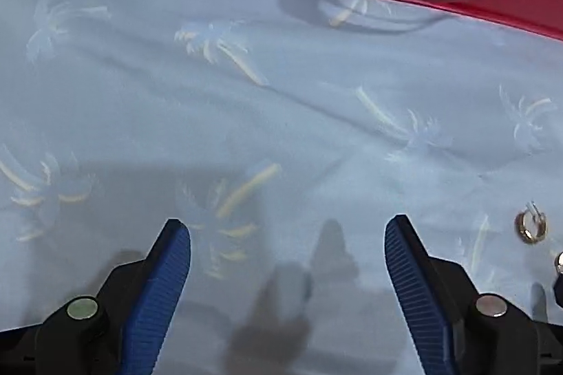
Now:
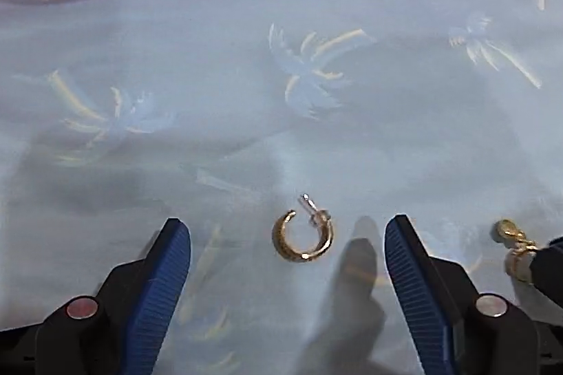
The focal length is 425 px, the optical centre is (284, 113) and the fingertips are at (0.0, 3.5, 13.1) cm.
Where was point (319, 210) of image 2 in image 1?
[539, 213]
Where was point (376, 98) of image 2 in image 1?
[561, 147]
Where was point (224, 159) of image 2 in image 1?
[488, 173]
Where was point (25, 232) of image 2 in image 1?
[360, 208]
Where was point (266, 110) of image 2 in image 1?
[505, 144]
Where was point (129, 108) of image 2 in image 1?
[422, 127]
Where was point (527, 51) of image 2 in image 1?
out of view
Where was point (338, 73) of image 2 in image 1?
[540, 127]
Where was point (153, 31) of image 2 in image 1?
[426, 72]
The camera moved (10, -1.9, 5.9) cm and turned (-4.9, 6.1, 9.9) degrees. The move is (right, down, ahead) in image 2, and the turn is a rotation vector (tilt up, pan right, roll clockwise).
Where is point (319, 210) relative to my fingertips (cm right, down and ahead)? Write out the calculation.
Same point in image 1: (539, 213)
Lens distortion: too large to triangulate
Estimated depth ≈ 13.6 cm
Right of the camera = (x − centre x) × depth / focal length = (319 − 284) × 13.6 / 425 = 1.1 cm
Down from the camera = (y − centre y) × depth / focal length = (210 − 113) × 13.6 / 425 = 3.1 cm
From the fingertips = (right, down, depth) − fingertips = (1.1, 3.1, 13.6) − (0.0, 3.5, 13.1) = (1.1, -0.4, 0.5) cm
Between the fingers? maybe
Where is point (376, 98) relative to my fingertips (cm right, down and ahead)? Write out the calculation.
Same point in image 1: (561, 147)
Lens distortion: too large to triangulate
Estimated depth ≈ 16.2 cm
Right of the camera = (x − centre x) × depth / focal length = (376 − 284) × 16.2 / 425 = 3.5 cm
Down from the camera = (y − centre y) × depth / focal length = (98 − 113) × 16.2 / 425 = -0.6 cm
From the fingertips = (right, down, depth) − fingertips = (3.5, -0.6, 16.2) − (0.0, 3.5, 13.1) = (3.5, -4.1, 3.1) cm
Between the fingers? no
